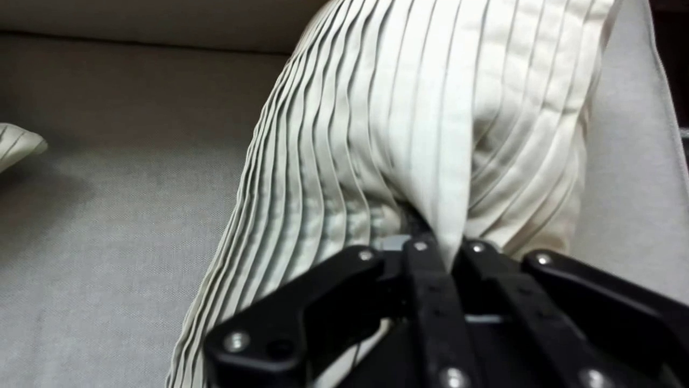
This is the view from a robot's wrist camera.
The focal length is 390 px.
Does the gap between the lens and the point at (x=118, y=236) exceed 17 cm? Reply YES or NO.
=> YES.
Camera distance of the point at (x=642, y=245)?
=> 34.3 cm.
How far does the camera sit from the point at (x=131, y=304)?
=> 32.8 cm.
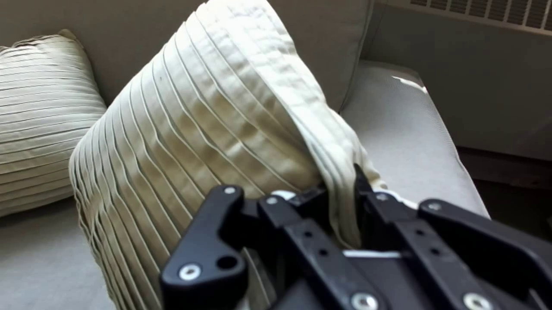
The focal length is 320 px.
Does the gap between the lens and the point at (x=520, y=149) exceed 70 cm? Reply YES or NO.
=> YES.
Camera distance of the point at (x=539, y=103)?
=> 95.5 cm.
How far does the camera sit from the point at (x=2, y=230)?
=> 45.8 cm.
